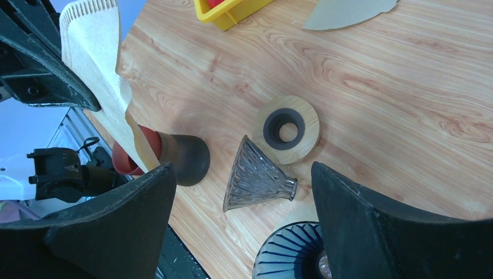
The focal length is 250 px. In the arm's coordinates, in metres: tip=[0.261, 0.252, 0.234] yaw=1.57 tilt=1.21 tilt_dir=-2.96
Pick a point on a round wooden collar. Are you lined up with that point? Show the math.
Round wooden collar: at (288, 110)
Where the gripper would land if lowered straight down: (315, 192)
Offset right in the image ≈ -0.021 m
Offset up in the image ≈ 0.113 m
Image right, in the arm's axes = (cos(yaw), sin(yaw)) = (cos(1.57), sin(1.57)) = (0.001, 1.000)
Image up, in the arm's axes = (-sin(yaw), cos(yaw)) = (-1.000, 0.001)
Move = offset right × image right + offset up × image up = -0.021 × (0.001, 1.000) + 0.113 × (-1.000, 0.001) = (-0.113, -0.021) m
New position = tip + move = (0.261, 0.252) + (-0.113, -0.021) = (0.148, 0.231) m
Distance to move = √((-0.113)² + (-0.021)²) = 0.115 m
Lined up (within 0.02 m)? 0.115 ≥ 0.02, so no
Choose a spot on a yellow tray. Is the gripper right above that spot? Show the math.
Yellow tray: at (231, 11)
Where the gripper would land if lowered straight down: (315, 192)
Offset right in the image ≈ -0.105 m
Offset up in the image ≈ 0.308 m
Image right, in the arm's axes = (cos(yaw), sin(yaw)) = (cos(1.57), sin(1.57)) = (0.001, 1.000)
Image up, in the arm's axes = (-sin(yaw), cos(yaw)) = (-1.000, 0.001)
Move = offset right × image right + offset up × image up = -0.105 × (0.001, 1.000) + 0.308 × (-1.000, 0.001) = (-0.308, -0.105) m
New position = tip + move = (0.261, 0.252) + (-0.308, -0.105) = (-0.047, 0.147) m
Distance to move = √((-0.308)² + (-0.105)²) = 0.325 m
Lined up (within 0.02 m)? 0.325 ≥ 0.02, so no
